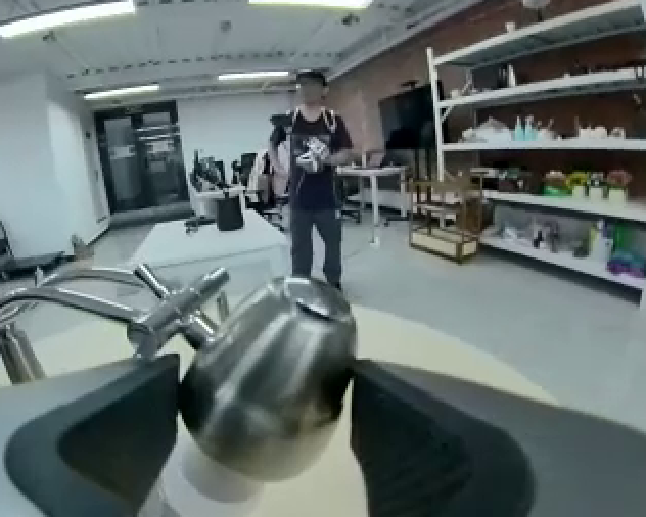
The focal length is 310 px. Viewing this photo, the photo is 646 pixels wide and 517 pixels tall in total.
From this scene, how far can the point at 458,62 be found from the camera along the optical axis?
8.649ft

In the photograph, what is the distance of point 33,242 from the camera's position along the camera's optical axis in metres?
3.279

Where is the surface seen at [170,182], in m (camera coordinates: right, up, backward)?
(-2.652, 1.287, -4.835)

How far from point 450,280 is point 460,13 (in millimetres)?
2978

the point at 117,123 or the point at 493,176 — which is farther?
the point at 117,123

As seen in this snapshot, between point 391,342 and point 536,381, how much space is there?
4.173 ft

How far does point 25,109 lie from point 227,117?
3249 mm

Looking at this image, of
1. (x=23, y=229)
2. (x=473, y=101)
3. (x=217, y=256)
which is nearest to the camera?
(x=217, y=256)

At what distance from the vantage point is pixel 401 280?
8.376 ft

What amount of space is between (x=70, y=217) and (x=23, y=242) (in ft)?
2.659

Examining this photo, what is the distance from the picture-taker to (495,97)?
90.11 inches

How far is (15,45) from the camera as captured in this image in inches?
74.16

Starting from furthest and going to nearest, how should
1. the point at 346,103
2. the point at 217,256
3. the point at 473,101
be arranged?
the point at 346,103 → the point at 473,101 → the point at 217,256

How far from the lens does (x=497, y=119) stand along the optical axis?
282.2 cm

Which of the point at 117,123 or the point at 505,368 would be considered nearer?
the point at 505,368

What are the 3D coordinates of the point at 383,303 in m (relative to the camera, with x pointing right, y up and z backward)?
(0.429, -0.322, -2.229)

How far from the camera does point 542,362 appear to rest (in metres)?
1.436

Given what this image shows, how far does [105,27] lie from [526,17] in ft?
14.617

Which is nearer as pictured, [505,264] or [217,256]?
[217,256]

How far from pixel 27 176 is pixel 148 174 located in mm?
1994

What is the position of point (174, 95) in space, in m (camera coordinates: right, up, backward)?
(-2.460, 2.740, -4.321)

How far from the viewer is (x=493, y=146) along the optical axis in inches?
97.60

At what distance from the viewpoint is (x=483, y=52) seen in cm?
227.7
